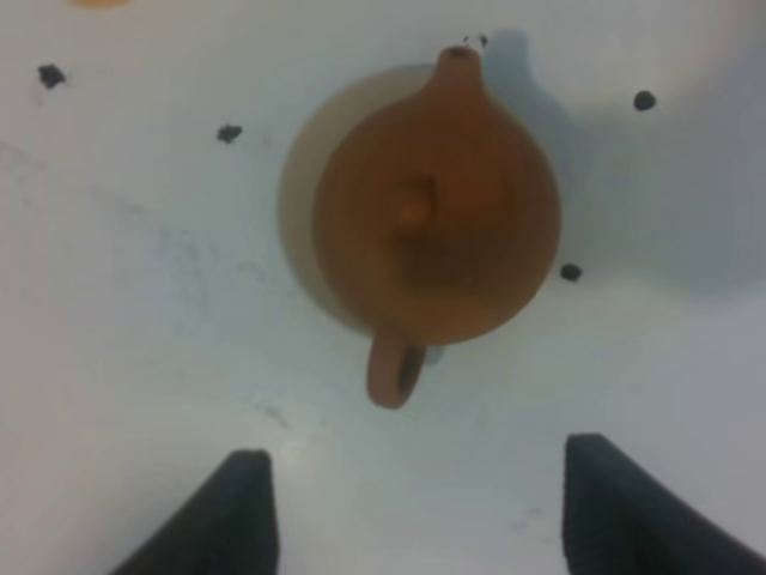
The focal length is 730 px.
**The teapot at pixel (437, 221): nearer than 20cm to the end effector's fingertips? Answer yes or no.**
Yes.

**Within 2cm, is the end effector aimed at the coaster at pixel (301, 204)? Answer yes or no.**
No.

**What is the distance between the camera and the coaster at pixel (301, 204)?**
30.4cm.

